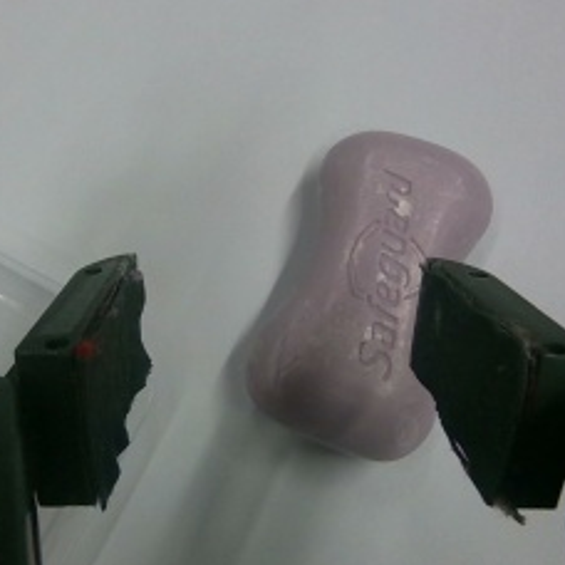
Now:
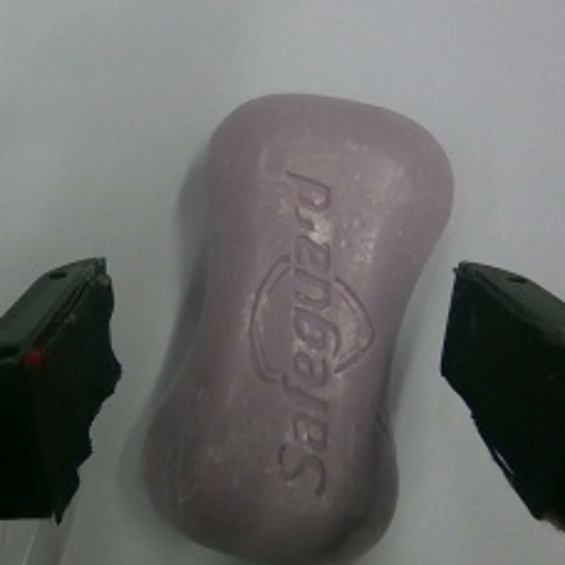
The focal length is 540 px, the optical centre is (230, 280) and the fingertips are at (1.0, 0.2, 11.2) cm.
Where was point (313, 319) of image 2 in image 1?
[392, 262]
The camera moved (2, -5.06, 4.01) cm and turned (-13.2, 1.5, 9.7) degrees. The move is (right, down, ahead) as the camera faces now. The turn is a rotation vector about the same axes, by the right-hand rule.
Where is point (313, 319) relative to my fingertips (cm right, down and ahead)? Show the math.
Match in image 1: (392, 262)
Lens distortion: small
Without the rotation = (392, 262) rotated by (13.2, -1.5, -9.7) degrees = (367, 108)
Shift in y = 108 - 319 = -211 px
Pixels from centre = 108 - 280 = -172 px
Depth = (focal length · move down - pixels from centre · move ahead) / shift = (540 · (-5.06) - (-172) · 4.01) / (-211) = (-2732.4 - (-689.72)) / (-211) = -2042.68 / (-211) = 9.7 cm
Right of the camera = (x - centre x) · depth / focal length = (313 - 230) · 9.7 / 540 = 1.5 cm
Down from the camera = (y - centre y) · depth / focal length = (319 - 280) · 9.7 / 540 = 0.7 cm
From the fingertips = (right, down, depth) - fingertips = (1.5, 0.7, 9.7) - (1.0, 0.2, 11.2) = (0.5, 0.5, -1.5) cm
Between the fingers? yes
